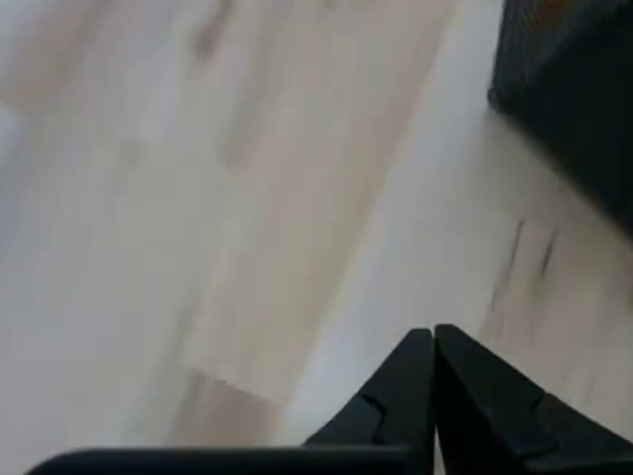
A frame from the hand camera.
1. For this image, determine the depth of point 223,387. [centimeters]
approximately 16.1 cm
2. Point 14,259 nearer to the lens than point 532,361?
no
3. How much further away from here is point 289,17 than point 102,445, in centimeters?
approximately 3.2 cm
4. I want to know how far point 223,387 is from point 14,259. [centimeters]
approximately 8.5 cm
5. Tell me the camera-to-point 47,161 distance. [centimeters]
approximately 19.9 cm
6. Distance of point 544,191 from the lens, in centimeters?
approximately 15.6 cm
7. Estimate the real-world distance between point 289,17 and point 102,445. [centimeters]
approximately 15.3 cm
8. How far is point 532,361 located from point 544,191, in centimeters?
approximately 5.1 cm
